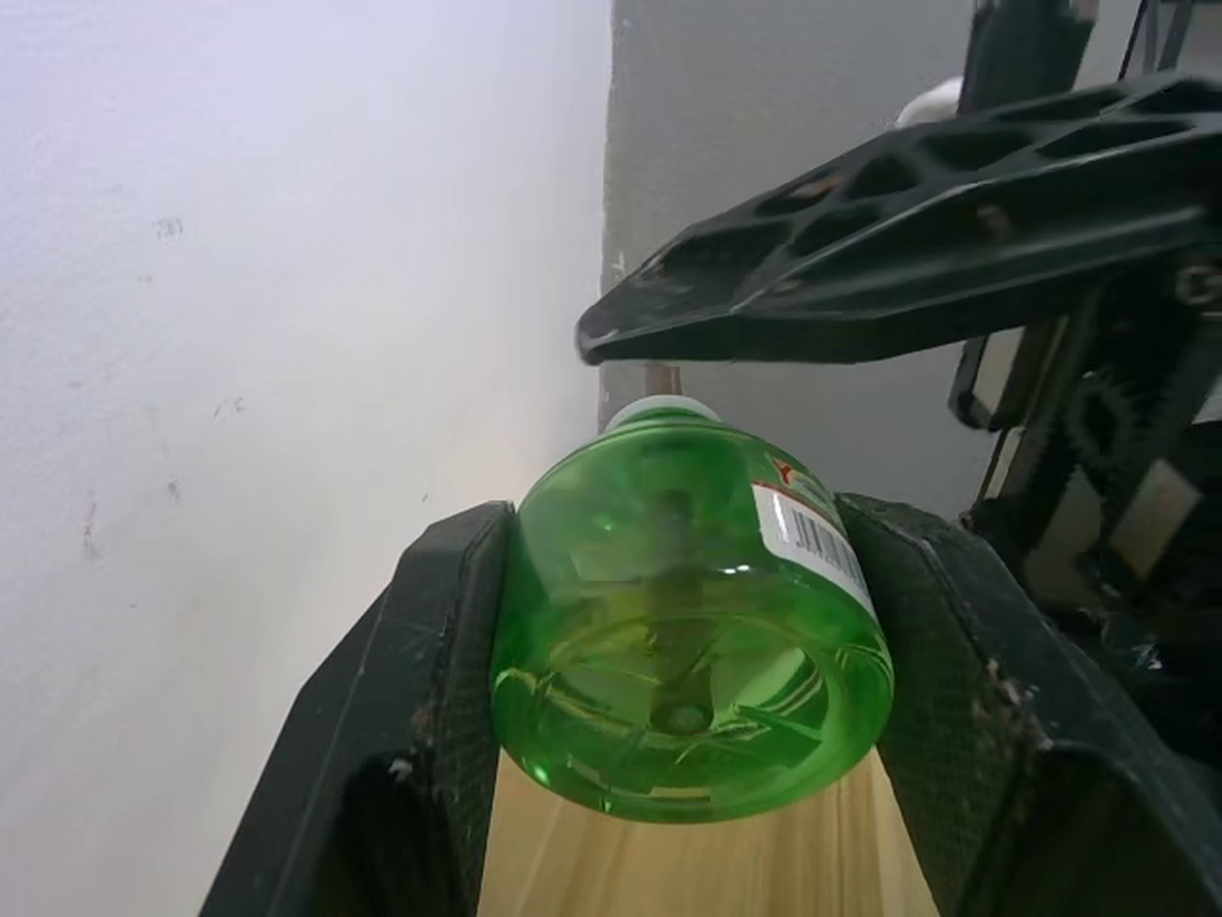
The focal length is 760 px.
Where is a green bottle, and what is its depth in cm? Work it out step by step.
Pixel: (692, 631)
Opposite edges: (499, 610), (875, 610)
Size in pixels = 875 − 499 = 376 px
Real size ≈ 3.9 cm
Distance = focal length × real size / size in pixels = 760 × 3.9 / 376 = 7.9 cm
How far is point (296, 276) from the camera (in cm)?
26.7
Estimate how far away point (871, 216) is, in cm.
7.9
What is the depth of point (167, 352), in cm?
21.7
